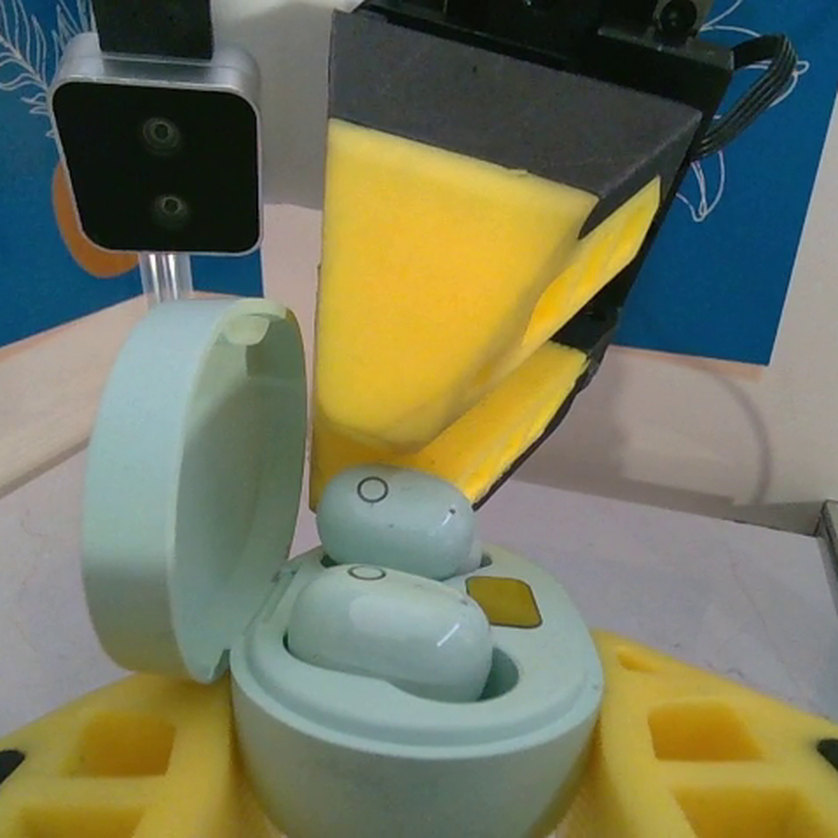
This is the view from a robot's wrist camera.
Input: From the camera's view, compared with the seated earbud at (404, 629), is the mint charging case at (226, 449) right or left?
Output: left
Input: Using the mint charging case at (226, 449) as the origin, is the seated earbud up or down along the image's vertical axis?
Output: down
